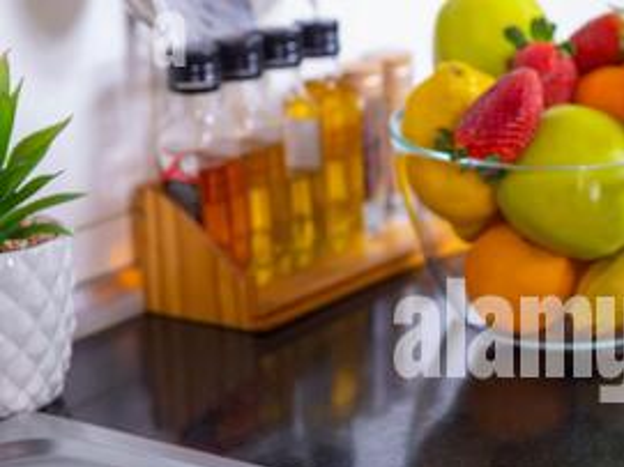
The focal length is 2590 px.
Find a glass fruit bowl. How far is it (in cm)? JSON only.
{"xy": [551, 240], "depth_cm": 155.5}
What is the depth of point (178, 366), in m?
1.60
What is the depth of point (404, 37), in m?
1.89
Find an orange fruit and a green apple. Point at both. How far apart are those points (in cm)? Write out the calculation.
Orange fruit: pixel (516, 279), depth: about 157.1 cm
Green apple: pixel (583, 192), depth: about 153.5 cm
Gap in the image plane: about 6.4 cm
Depth gap = 157.1 - 153.5 = 3.6 cm
Straight-line distance = sqrt(gap in the image plane^2 + depth gap^2) = sqrt(6.4^2 + 3.6^2) = 7.3 cm
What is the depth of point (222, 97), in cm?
167.5
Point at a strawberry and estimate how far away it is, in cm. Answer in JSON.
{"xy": [503, 118], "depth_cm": 152.8}
